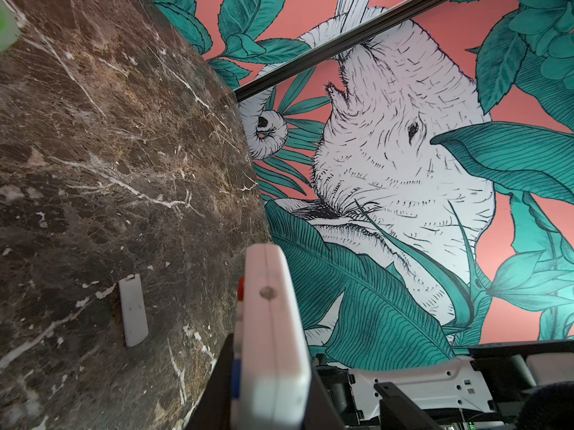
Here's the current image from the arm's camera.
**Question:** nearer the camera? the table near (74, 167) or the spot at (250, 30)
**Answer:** The table near (74, 167)

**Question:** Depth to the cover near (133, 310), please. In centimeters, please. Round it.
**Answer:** 22 centimeters

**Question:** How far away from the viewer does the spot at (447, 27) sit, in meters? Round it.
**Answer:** 0.71 meters

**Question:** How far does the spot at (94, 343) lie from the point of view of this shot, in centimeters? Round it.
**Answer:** 19 centimeters

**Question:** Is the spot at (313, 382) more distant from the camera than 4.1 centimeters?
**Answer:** Yep

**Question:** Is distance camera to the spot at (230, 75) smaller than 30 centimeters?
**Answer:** Nope

